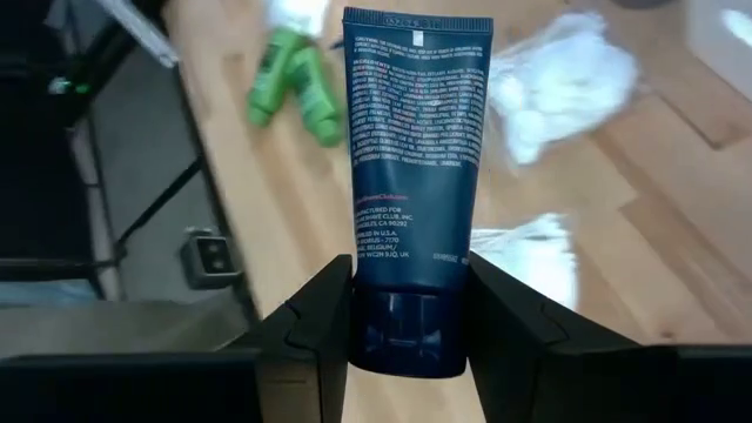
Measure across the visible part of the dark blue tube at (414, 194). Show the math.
Physical size ≈ 3.0 cm
Endpoints: (353, 190), (473, 199)
Size in pixels = √((473 − 353)² + (199 − 190)²) = 120 px
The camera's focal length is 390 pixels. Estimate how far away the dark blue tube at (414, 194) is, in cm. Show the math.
Distance = focal length × physical size / size in pixels = 390 × 3.0 / 120 = 9.8 cm
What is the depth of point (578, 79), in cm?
23.7
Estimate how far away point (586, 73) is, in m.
0.235
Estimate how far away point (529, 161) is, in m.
0.256
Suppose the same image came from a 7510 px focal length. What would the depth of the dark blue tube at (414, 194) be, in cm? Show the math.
Distance = focal length × physical size / size in pixels = 7510 × 3.0 / 120 = 187.8 cm
